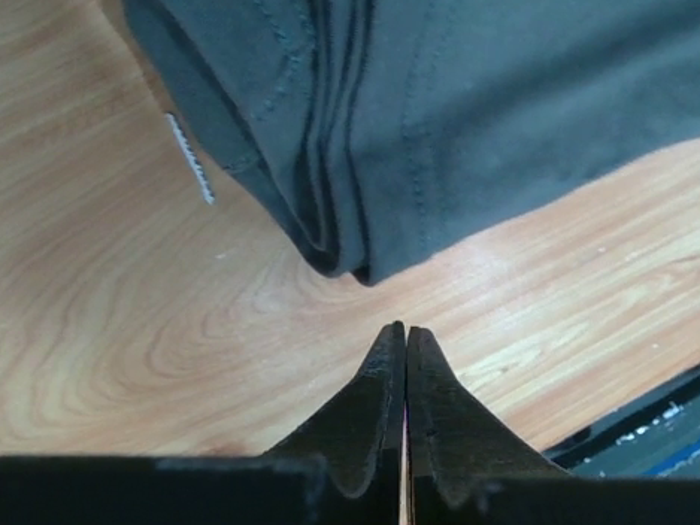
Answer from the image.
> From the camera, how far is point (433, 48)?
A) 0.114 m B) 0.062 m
A
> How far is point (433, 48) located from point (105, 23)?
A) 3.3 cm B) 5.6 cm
B
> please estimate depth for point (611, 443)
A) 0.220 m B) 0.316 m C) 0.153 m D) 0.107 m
B
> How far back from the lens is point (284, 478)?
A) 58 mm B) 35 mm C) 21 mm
B
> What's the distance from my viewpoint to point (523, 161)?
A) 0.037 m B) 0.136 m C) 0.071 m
B
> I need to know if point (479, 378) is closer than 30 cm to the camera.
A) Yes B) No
A
